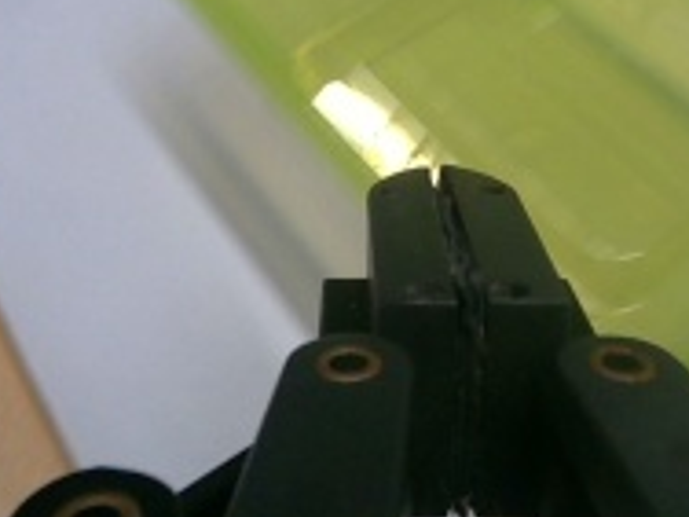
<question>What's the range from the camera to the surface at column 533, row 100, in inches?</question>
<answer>~8 in</answer>
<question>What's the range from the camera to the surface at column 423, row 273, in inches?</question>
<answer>~3 in</answer>
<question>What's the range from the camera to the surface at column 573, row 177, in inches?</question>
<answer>~8 in</answer>
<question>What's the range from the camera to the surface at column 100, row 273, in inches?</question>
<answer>~8 in</answer>
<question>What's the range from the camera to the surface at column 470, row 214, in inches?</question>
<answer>~4 in</answer>
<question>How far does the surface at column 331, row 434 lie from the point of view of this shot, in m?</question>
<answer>~0.06 m</answer>
